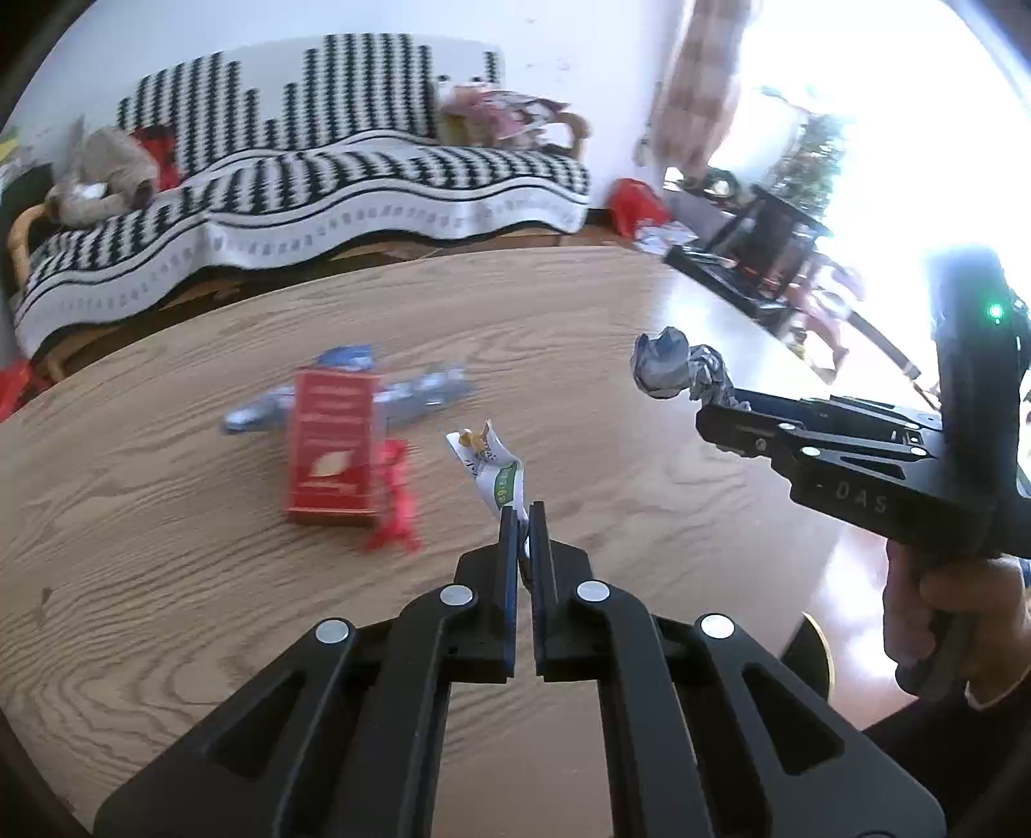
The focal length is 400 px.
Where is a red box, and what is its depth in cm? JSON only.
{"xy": [331, 446], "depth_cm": 20.7}
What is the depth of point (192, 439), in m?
0.23
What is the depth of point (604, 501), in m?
0.26
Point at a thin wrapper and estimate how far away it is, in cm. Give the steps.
Pixel: (493, 468)
Endpoints: (475, 486), (519, 459)
Size in pixels = sqrt((519 - 475)^2 + (486 - 459)^2) = 52 px
Actual size ≈ 2.1 cm
Distance from the camera = focal length * actual size / size in pixels = 400 * 2.1 / 52 = 16.2 cm
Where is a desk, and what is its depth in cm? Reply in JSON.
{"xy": [644, 516], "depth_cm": 25.5}
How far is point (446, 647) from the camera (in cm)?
6.4
